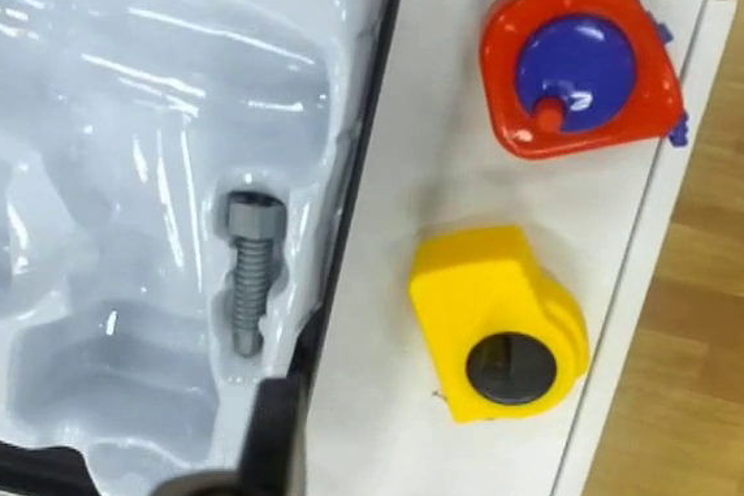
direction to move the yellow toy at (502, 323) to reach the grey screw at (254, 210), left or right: left
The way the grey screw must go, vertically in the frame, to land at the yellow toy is down.
